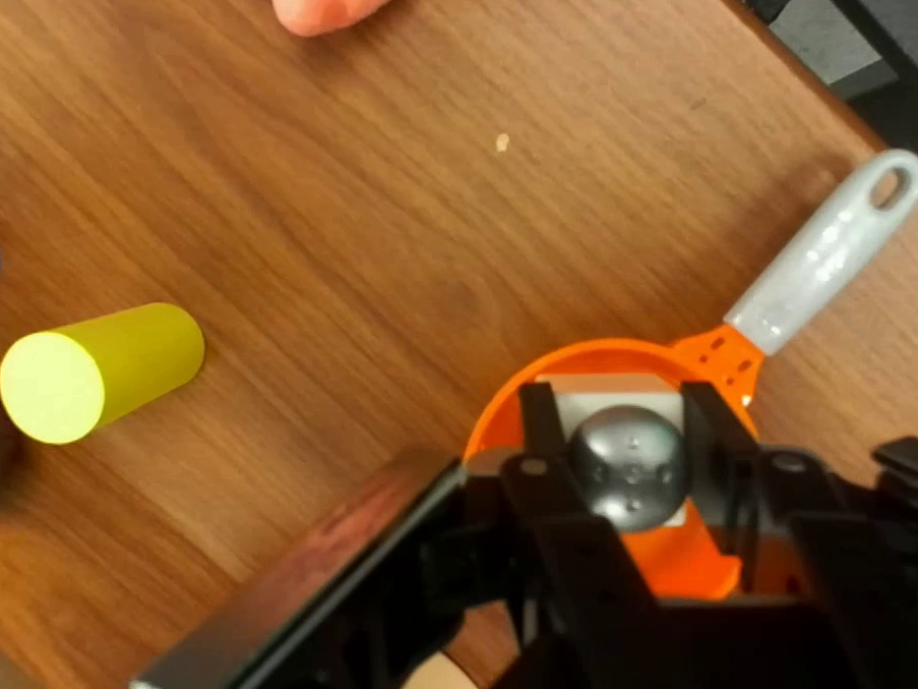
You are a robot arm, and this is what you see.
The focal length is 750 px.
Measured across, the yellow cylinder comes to 2.9 centimetres.
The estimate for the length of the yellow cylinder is 6.2 centimetres.
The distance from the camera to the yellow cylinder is 20.1 centimetres.
